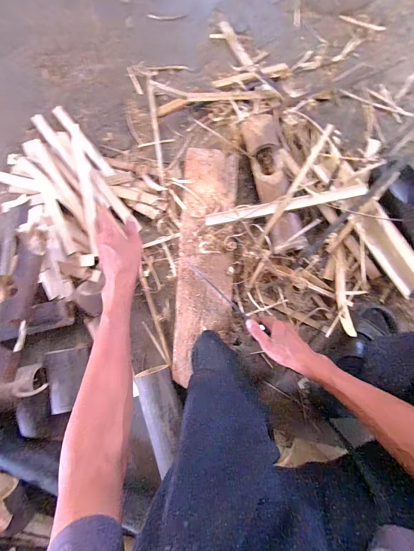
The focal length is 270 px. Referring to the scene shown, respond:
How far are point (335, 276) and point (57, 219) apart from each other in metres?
0.647

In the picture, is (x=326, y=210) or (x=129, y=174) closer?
(x=326, y=210)

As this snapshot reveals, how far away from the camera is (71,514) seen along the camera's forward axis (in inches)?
10.29

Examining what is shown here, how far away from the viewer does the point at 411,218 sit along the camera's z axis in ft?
1.900

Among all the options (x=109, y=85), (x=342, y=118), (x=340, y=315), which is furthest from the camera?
(x=109, y=85)

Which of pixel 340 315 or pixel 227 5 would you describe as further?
pixel 227 5

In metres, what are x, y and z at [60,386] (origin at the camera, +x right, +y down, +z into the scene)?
(-0.311, 0.235, 0.581)

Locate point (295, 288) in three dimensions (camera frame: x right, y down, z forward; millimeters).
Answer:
(198, 28, 615)

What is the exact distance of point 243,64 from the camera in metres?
0.656

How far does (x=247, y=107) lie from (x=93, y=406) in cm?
67.0

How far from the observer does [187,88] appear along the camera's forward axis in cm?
66.8

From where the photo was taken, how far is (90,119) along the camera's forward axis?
27.51 inches

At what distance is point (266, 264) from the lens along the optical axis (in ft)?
1.962

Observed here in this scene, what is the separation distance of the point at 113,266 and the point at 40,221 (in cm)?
37.5

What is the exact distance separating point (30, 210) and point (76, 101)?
30.8 cm

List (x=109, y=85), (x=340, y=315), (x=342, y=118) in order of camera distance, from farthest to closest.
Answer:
1. (x=109, y=85)
2. (x=342, y=118)
3. (x=340, y=315)

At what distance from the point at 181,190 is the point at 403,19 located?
2.136 ft

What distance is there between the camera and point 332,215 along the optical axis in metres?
0.584

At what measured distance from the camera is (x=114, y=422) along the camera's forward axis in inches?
13.23

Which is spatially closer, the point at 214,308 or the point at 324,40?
the point at 214,308

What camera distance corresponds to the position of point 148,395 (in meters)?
0.576

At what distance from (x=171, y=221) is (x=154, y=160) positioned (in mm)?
157

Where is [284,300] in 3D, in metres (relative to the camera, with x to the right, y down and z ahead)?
(0.173, 0.055, 0.611)
